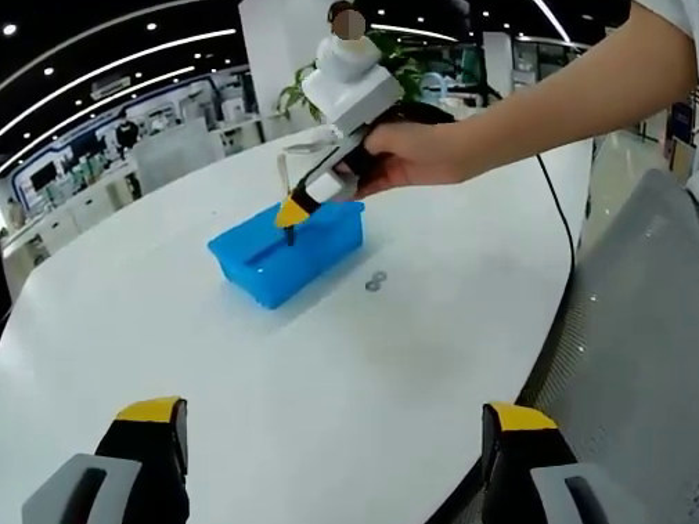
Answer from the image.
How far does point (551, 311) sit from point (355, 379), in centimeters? 20.2 centimeters
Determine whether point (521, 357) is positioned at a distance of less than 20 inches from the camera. Yes
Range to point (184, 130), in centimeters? That's 137.9 centimeters.
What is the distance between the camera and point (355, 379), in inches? Close to 8.7 inches.
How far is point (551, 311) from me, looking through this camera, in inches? 9.4 inches.
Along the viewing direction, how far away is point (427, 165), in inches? It's 9.3 inches away.
